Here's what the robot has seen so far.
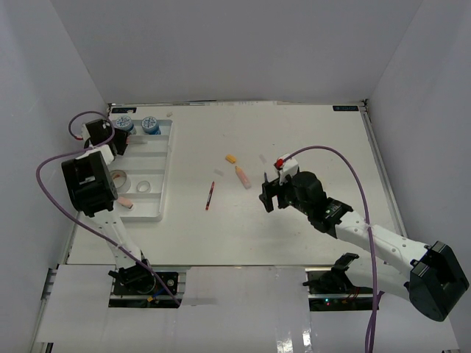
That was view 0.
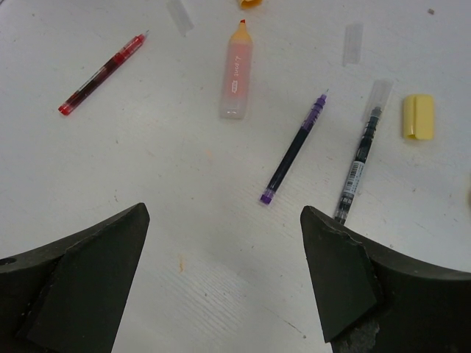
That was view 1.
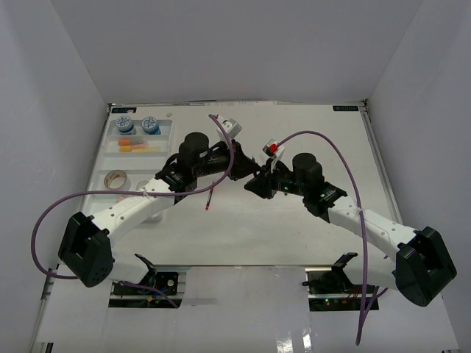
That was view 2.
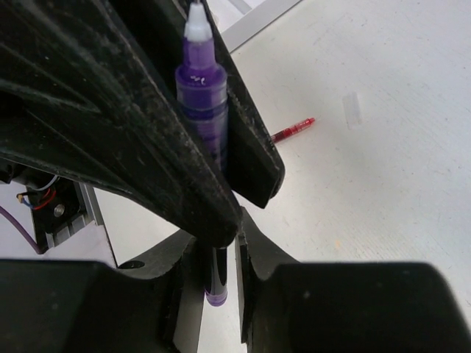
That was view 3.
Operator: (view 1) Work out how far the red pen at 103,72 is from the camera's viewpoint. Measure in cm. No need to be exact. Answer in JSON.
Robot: {"value_cm": 29}
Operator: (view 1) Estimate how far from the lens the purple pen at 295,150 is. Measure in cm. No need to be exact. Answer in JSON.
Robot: {"value_cm": 26}
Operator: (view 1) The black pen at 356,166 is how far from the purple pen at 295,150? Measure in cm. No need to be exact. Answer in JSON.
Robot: {"value_cm": 5}
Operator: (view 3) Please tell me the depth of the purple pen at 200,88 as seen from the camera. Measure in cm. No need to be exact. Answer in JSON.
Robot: {"value_cm": 5}
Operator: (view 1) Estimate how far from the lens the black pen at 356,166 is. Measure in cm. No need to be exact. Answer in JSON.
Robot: {"value_cm": 25}
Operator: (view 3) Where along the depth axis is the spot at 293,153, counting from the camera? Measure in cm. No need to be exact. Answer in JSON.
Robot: {"value_cm": 34}
